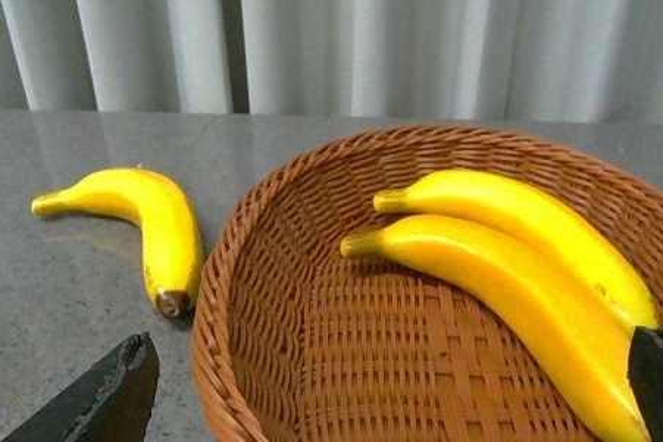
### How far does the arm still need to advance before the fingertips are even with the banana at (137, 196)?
283 millimetres

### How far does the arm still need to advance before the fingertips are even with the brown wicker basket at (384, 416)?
113 millimetres

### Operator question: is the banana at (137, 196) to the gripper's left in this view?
yes

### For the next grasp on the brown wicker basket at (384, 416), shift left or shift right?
right

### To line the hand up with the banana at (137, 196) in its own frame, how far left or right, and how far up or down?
left by 142 millimetres, then down by 124 millimetres

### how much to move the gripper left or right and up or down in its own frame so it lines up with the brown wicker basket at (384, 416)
right by 18 millimetres, then down by 148 millimetres

